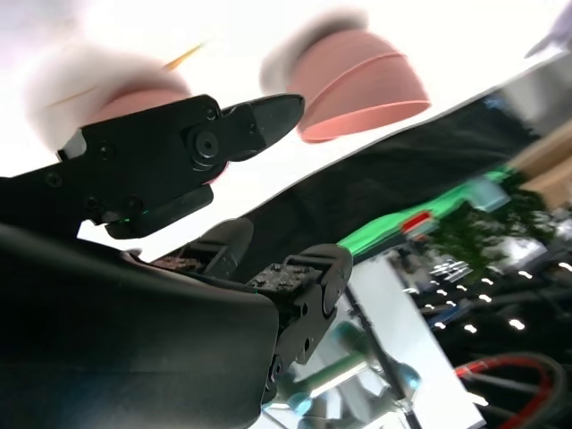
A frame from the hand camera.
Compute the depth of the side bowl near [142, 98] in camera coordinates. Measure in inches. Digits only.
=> 11
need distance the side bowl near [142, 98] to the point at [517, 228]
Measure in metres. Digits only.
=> 3.72
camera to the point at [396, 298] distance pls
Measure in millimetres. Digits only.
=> 2053
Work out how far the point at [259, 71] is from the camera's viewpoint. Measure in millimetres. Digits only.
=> 330
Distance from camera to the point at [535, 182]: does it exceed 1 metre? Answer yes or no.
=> yes
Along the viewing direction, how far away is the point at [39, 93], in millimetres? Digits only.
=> 226
